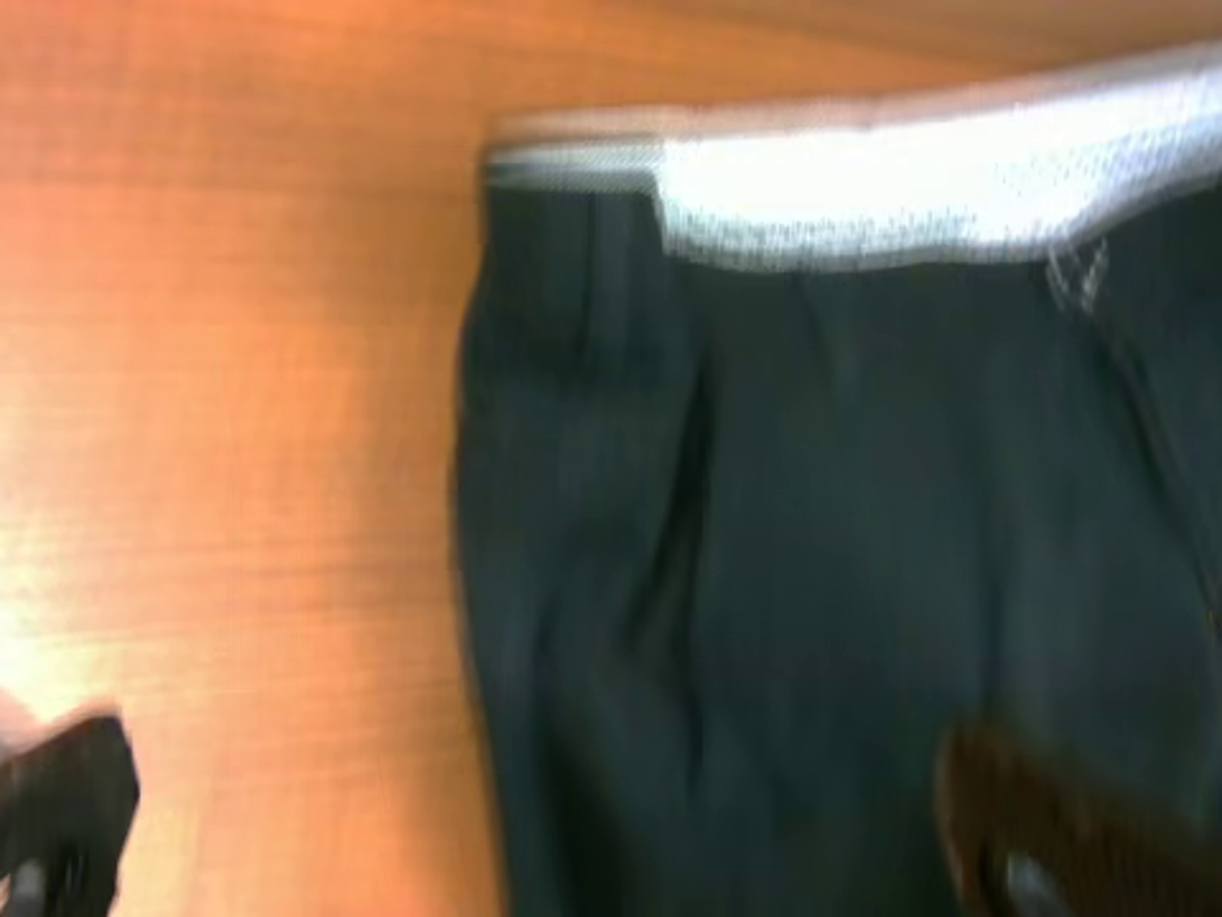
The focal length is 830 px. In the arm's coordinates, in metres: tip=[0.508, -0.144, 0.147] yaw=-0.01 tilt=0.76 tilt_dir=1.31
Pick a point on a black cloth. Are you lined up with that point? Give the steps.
Black cloth: at (877, 505)
Where the gripper would land, going straight down: (414, 719)
Offset right in the picture: about 0.158 m
Offset up in the picture: about 0.073 m
Picture right, in the arm's axes = (cos(yaw), sin(yaw)) = (cos(-0.01), sin(-0.01)) = (1.000, -0.010)
Picture up, in the arm's axes = (-sin(yaw), cos(yaw)) = (0.010, 1.000)
Move = offset right * picture right + offset up * picture up = 0.158 * (1.000, -0.010) + 0.073 * (0.010, 1.000) = (0.159, 0.071) m
New position = tip + move = (0.508, -0.144) + (0.159, 0.071) = (0.667, -0.073) m
Length of the move = sqrt(0.159^2 + 0.071^2) = 0.174 m
Lined up (within 0.02 m)? 0.174 >= 0.02, so no
